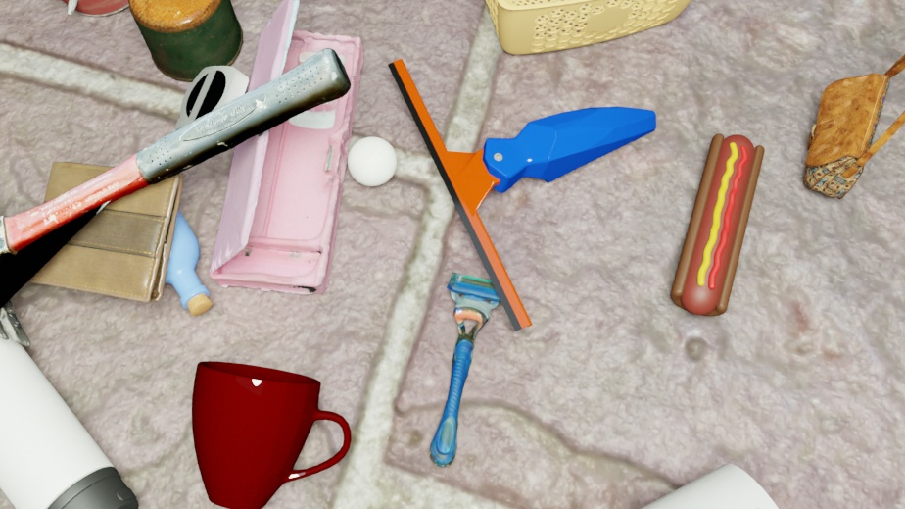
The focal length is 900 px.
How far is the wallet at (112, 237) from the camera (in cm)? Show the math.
Opposite edges: (44, 195), (177, 214)
Real span ≈ 10.1 cm
Apparent span = sqrt((177 - 44)^2 + (214 - 195)^2) = 134 px
Depth = focal length * real span / apparent span = 900 * 10.1 / 134 = 67.8 cm
